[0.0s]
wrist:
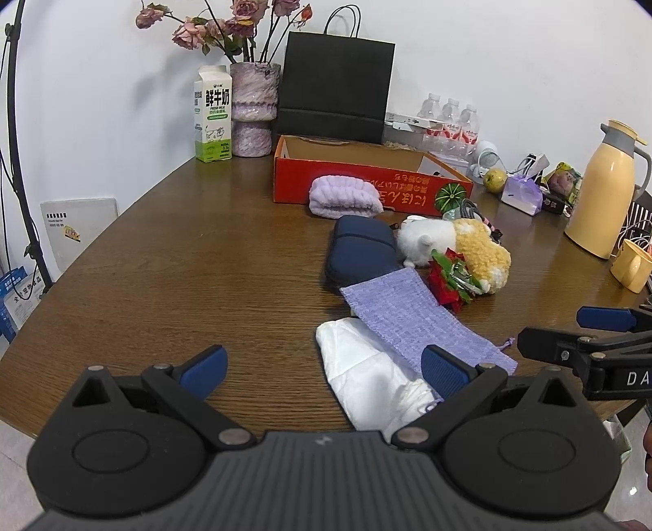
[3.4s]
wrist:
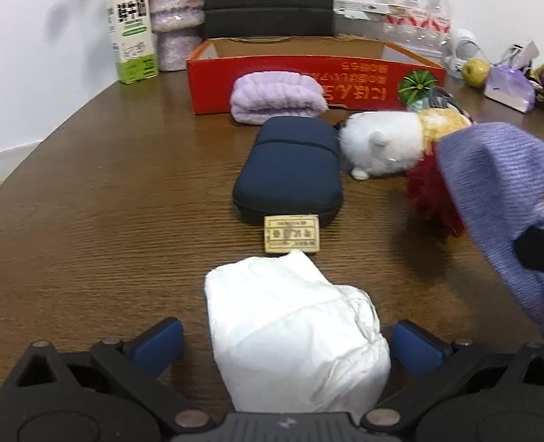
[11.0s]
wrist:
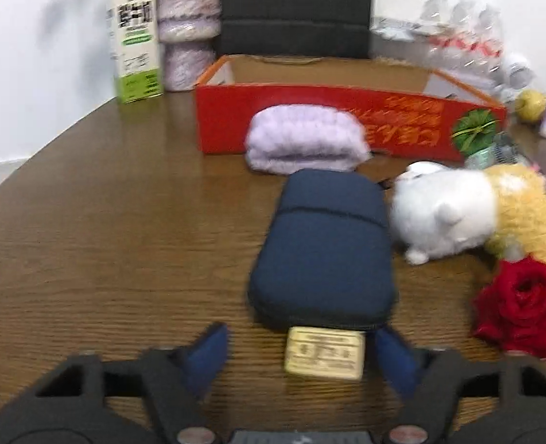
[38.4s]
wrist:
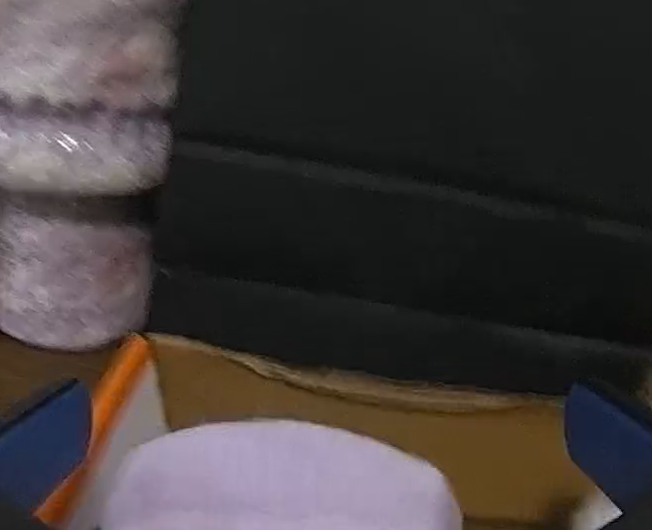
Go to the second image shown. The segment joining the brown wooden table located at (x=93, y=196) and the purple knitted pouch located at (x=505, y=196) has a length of 11.5 inches.
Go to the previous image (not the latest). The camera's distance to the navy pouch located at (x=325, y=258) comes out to 6.9 inches.
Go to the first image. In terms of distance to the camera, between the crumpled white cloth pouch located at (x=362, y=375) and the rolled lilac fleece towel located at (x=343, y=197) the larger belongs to the rolled lilac fleece towel.
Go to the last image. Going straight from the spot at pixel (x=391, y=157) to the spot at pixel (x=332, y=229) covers 1.8 inches.
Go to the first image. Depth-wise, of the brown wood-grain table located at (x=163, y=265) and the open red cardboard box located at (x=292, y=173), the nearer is the brown wood-grain table.
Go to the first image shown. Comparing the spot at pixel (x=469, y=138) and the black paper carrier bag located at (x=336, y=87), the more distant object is the spot at pixel (x=469, y=138).
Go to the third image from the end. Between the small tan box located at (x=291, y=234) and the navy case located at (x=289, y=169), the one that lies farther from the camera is the navy case.
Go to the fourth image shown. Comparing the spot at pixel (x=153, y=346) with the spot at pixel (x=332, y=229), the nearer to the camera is the spot at pixel (x=153, y=346).
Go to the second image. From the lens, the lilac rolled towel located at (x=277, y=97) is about 12.7 inches away.
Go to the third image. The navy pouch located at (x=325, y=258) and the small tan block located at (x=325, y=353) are 2.0 inches apart.
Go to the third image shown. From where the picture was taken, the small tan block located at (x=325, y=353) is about 5.5 inches away.
